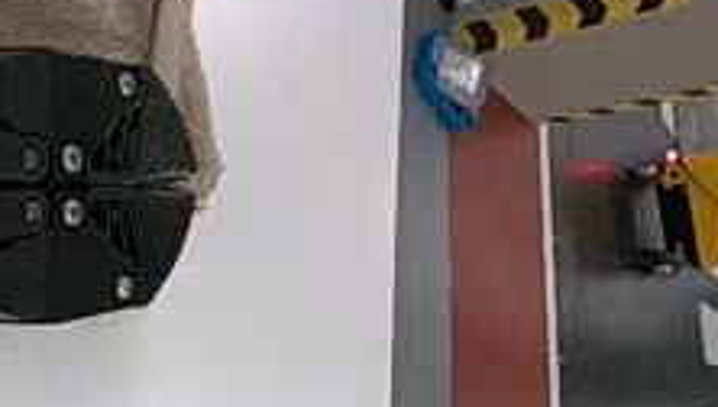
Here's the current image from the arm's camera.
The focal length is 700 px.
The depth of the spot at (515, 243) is 275.8 cm.
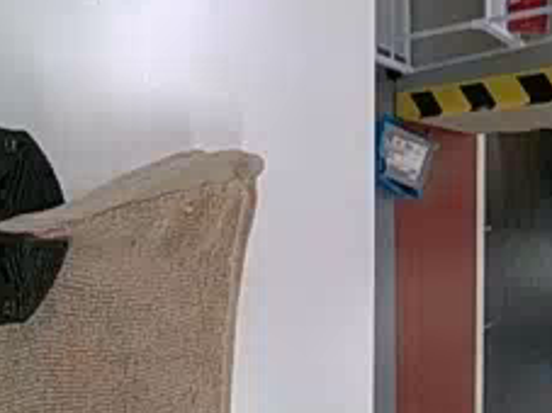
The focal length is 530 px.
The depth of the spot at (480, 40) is 181.7 cm.
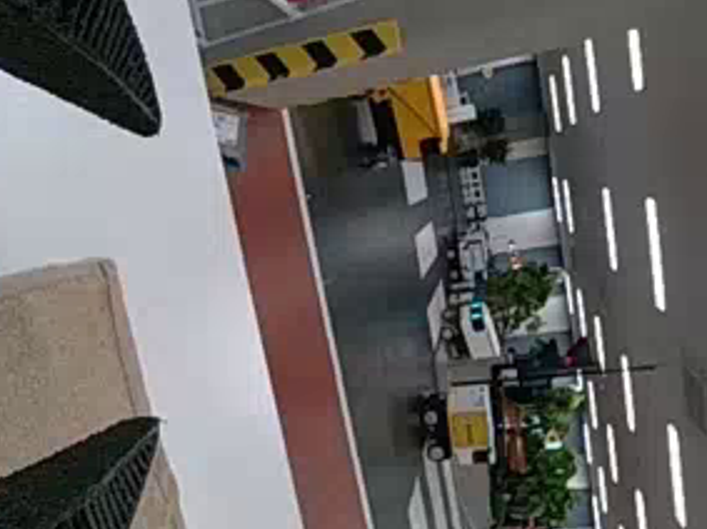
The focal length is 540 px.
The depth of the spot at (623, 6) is 197.3 cm.
